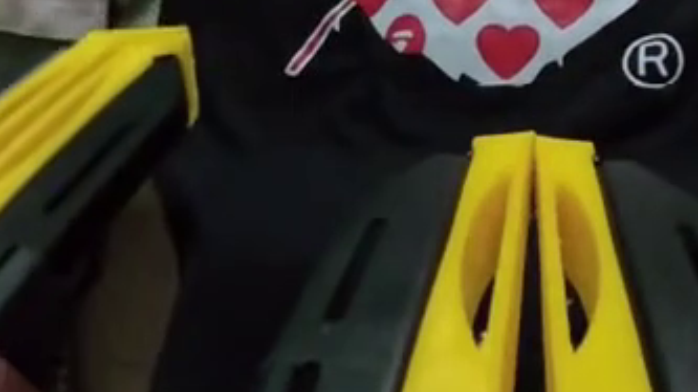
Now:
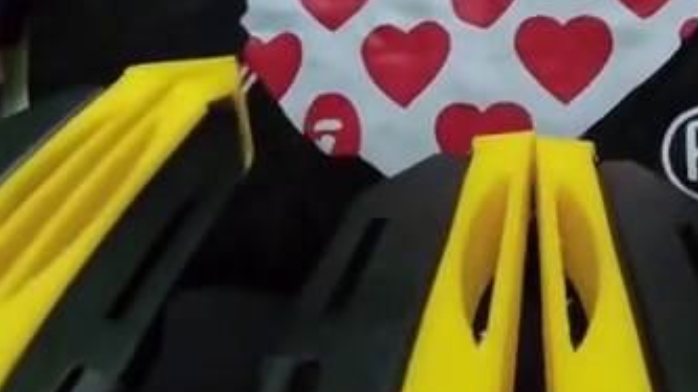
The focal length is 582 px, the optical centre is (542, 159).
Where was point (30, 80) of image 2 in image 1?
[163, 0]
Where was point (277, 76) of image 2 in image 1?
[371, 3]
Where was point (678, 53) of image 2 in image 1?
[635, 5]
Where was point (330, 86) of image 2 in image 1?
[407, 10]
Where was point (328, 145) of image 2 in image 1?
[401, 46]
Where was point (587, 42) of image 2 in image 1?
out of view
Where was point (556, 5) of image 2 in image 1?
out of view
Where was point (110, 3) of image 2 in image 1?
out of view
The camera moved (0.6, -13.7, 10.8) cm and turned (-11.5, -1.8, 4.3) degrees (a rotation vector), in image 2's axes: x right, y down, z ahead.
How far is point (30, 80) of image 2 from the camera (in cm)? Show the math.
Match in image 1: (163, 0)
Lens distortion: too large to triangulate
Depth by eye ≈ 27.1 cm
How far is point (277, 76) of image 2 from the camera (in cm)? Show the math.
Match in image 1: (371, 3)
Lens distortion: too large to triangulate
Depth by eye ≈ 25.7 cm
